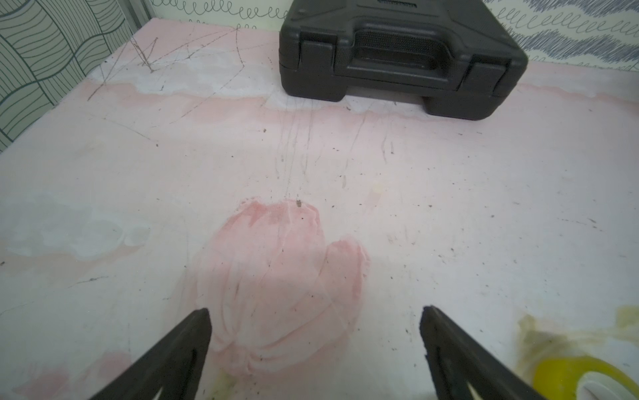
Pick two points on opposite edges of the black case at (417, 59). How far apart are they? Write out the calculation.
Physical size ≈ 22.6 cm
Endpoints: (279, 59), (527, 59)
Apparent size = 527 - 279 = 248 px
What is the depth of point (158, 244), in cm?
15.5
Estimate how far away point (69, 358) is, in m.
0.12
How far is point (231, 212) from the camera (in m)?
0.17
